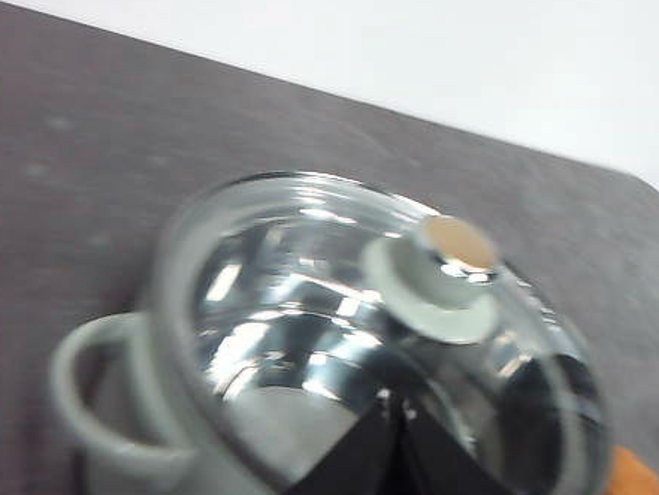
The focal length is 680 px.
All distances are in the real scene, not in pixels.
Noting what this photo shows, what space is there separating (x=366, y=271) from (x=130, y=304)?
8.51 inches

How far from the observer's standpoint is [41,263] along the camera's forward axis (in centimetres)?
46.0

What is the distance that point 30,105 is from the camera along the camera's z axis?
23.09 inches

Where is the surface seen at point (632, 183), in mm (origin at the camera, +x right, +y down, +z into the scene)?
(498, -107, 1082)

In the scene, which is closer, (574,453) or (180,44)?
(574,453)

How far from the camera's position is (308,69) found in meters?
0.836

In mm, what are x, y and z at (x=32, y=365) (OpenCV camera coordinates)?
(-166, 67, 400)

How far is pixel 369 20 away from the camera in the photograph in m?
0.812

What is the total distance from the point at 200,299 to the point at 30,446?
0.421 ft

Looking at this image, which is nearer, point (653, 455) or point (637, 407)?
point (653, 455)

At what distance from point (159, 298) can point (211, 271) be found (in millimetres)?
62

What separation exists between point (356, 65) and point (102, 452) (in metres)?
0.684

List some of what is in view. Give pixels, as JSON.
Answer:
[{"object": "lid", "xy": [386, 338]}]

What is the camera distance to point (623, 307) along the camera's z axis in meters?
0.739

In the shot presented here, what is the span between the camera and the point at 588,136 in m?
1.045

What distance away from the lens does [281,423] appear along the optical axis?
38.2 cm

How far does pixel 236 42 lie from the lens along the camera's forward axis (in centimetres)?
79.0

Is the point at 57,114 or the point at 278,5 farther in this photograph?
the point at 278,5
